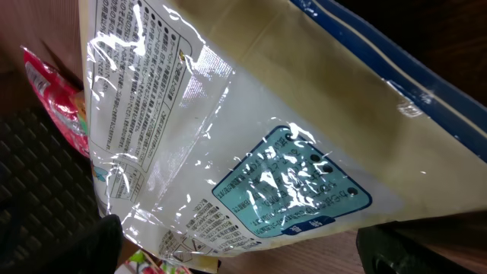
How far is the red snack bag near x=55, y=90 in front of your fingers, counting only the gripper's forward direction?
Approx. 188 millimetres.
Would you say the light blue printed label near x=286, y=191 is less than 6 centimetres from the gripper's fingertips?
yes
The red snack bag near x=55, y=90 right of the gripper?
no
